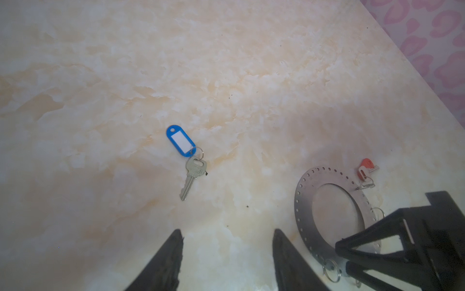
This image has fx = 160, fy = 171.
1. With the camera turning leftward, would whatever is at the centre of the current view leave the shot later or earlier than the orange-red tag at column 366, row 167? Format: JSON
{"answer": "later"}
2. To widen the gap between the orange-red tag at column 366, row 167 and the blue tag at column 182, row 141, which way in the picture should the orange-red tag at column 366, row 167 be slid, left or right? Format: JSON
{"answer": "right"}
